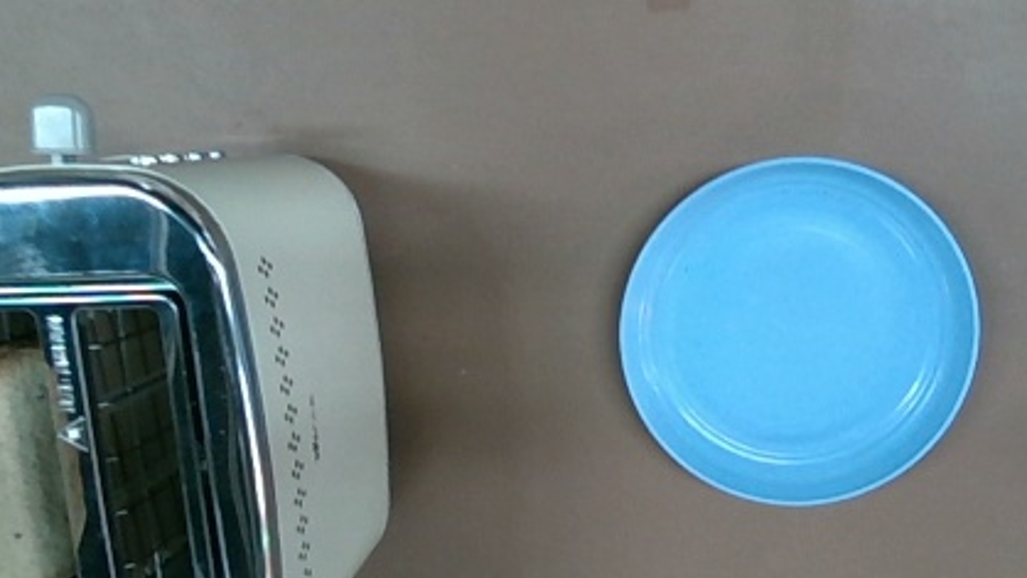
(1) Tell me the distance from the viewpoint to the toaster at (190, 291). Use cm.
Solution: 37.5 cm
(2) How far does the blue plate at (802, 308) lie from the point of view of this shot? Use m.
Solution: 0.544 m
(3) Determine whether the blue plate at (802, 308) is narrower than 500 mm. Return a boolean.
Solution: true
